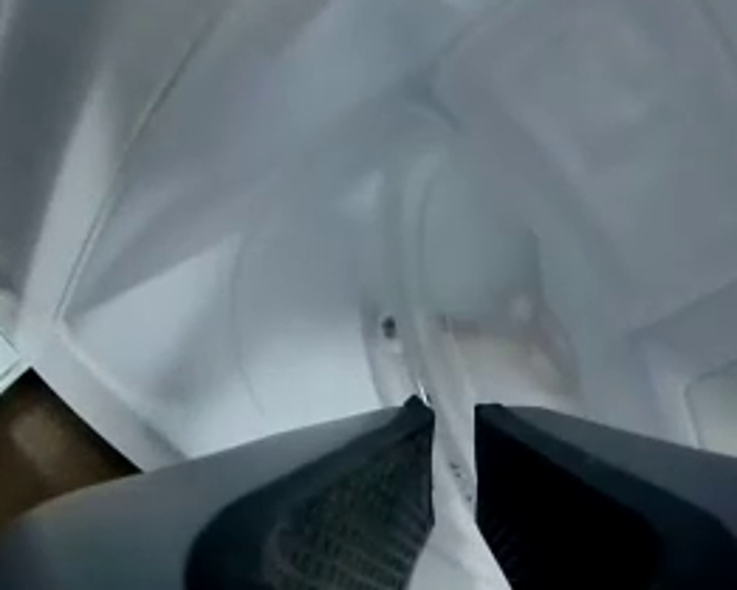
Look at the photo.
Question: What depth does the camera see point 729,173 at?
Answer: About 0.222 meters from the camera.

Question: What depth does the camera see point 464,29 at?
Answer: About 0.221 meters from the camera.

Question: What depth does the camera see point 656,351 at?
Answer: About 0.292 meters from the camera.

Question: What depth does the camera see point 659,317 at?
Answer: About 0.305 meters from the camera.

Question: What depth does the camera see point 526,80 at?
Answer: About 0.247 meters from the camera.

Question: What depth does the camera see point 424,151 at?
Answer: About 0.221 meters from the camera.

